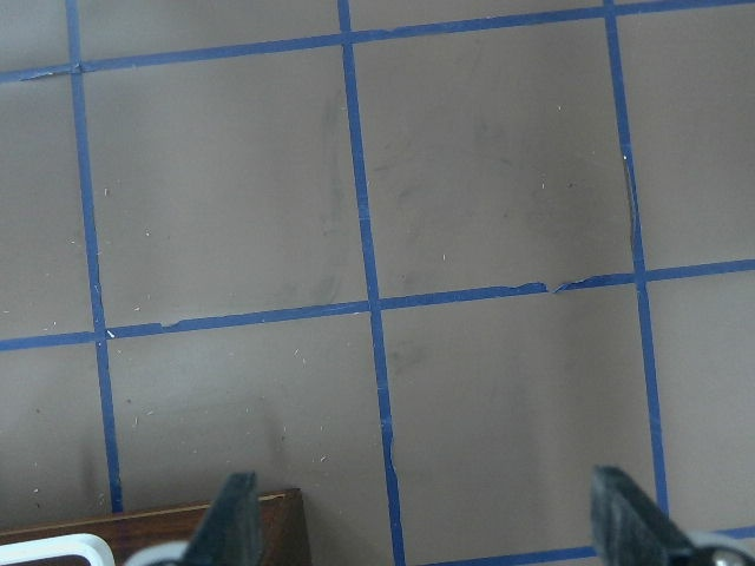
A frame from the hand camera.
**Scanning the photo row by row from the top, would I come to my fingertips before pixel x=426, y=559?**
yes

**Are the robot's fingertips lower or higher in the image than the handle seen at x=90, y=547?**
higher

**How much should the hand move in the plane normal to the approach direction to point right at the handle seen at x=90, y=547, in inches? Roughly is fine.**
left: 8 in, down: 5 in

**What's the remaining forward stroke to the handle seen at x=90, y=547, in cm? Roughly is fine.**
18 cm

